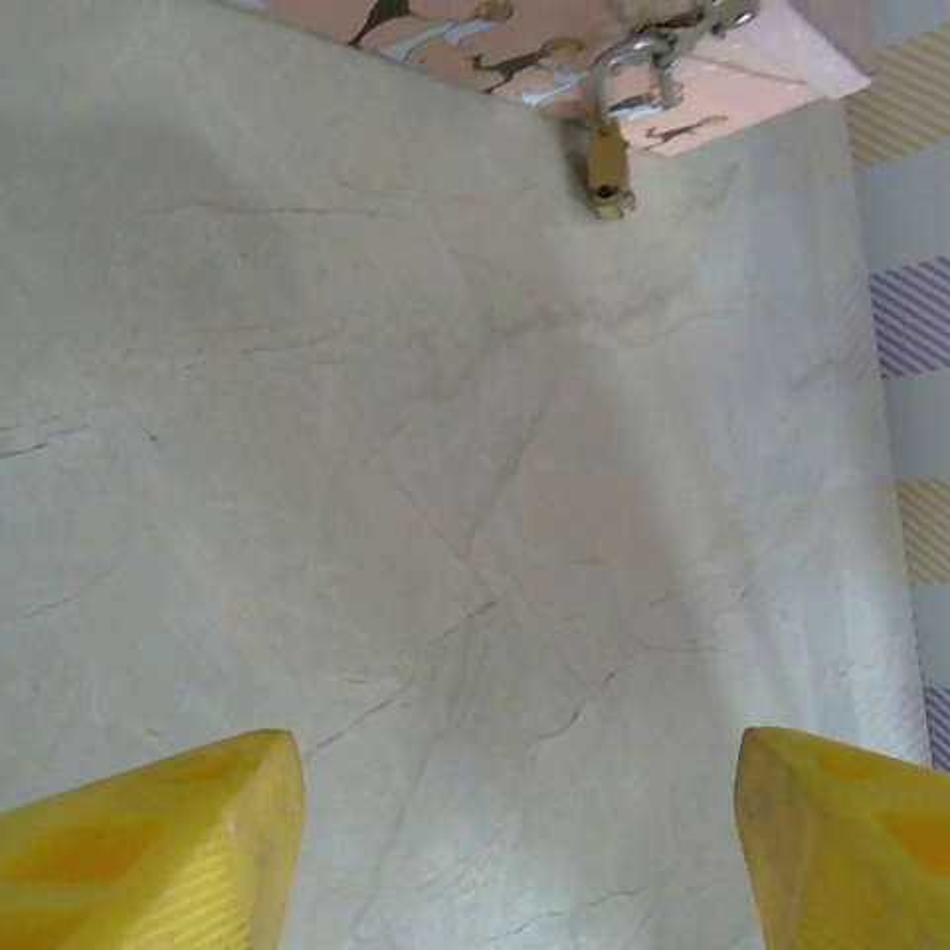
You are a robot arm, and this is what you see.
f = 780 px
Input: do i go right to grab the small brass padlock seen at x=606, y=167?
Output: Yes
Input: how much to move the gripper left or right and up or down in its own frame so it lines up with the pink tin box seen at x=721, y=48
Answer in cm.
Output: 6.3 centimeters right and 8.7 centimeters up
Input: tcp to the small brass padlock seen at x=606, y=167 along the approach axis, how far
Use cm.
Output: Approximately 22.3 centimeters
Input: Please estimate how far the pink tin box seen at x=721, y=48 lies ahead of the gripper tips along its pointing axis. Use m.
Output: Approximately 0.198 meters
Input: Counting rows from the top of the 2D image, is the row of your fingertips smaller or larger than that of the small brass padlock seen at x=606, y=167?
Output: Larger
